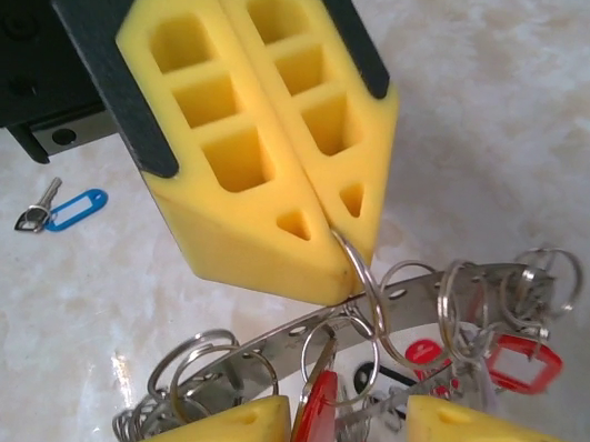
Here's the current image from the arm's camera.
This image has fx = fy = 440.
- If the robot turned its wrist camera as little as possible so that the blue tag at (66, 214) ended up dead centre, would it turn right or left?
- left
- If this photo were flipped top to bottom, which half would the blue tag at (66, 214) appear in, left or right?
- left
